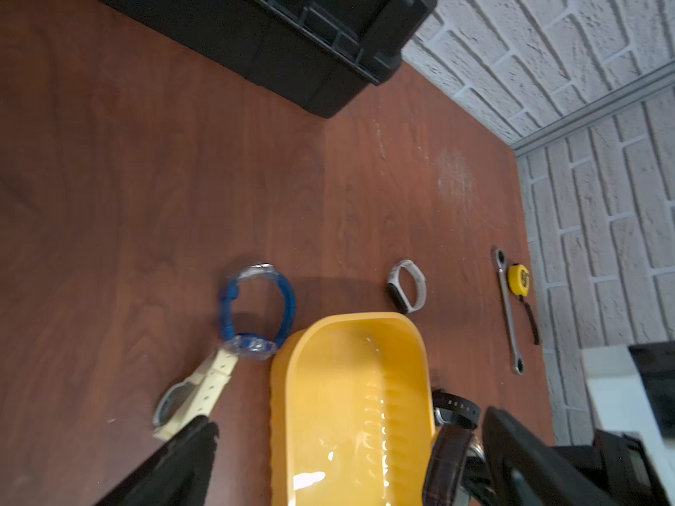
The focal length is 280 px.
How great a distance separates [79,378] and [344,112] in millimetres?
373

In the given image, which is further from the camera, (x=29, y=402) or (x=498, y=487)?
(x=29, y=402)

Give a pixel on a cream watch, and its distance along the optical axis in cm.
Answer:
[204, 385], 20.6 cm

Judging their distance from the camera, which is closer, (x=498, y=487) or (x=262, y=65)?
(x=498, y=487)

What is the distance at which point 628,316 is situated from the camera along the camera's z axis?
54.1cm

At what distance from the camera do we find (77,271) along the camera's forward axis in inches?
8.34

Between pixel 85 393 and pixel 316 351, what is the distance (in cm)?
17.7

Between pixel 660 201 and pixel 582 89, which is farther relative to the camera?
pixel 582 89

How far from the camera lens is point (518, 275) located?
1.840 feet

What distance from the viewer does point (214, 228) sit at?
26.9 centimetres

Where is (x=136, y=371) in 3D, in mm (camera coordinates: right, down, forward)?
(-148, 83, 217)

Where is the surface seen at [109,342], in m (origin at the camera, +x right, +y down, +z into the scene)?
(-0.163, 0.060, 0.213)

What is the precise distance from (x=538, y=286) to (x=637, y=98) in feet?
1.36

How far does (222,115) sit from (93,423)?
25.9 centimetres

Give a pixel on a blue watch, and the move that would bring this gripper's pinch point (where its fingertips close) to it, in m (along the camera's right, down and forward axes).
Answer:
[254,345], offset (-0.073, 0.019, 0.142)

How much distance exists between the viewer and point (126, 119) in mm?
247

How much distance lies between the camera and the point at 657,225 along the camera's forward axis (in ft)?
1.72

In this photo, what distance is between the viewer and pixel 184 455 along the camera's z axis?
0.07m

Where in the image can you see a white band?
(419, 287)

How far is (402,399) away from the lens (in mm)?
316
